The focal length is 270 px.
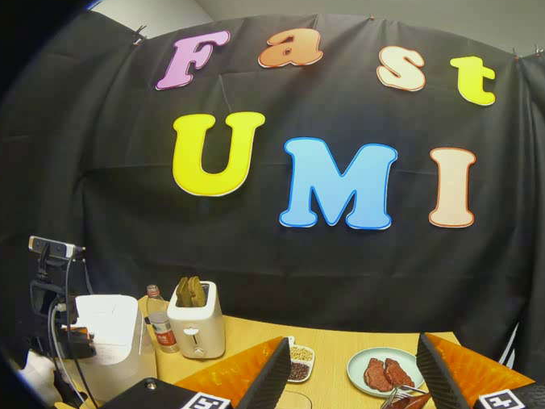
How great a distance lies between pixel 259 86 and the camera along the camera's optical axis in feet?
2.760

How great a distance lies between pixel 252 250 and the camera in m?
0.843

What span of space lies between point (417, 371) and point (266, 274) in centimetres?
56.8

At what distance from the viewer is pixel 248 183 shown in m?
0.842

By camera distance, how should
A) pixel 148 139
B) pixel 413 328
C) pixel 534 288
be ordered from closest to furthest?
pixel 534 288 < pixel 413 328 < pixel 148 139

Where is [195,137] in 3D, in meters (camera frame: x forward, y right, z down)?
(0.864, -0.282, -0.263)

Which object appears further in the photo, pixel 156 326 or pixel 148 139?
pixel 148 139

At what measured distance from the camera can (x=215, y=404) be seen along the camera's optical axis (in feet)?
0.210

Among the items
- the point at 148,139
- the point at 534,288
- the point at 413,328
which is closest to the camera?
the point at 534,288

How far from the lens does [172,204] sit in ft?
2.918

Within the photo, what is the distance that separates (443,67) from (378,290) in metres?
1.022

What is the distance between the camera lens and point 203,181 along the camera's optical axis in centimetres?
85.7

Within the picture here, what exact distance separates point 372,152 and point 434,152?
218mm

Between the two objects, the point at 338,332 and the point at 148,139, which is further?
the point at 148,139

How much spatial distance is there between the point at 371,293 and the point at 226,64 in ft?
3.563

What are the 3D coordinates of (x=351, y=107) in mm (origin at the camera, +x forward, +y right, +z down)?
(792, 237, -373)

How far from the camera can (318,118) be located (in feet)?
2.646

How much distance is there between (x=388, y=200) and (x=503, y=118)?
660 millimetres

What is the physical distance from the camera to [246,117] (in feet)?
2.744

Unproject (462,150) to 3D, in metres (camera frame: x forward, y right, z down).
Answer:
(0.716, 0.636, -0.240)

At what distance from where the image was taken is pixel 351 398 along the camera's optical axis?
39.2 cm

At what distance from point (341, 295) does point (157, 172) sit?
820 millimetres

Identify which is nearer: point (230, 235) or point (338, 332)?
point (338, 332)
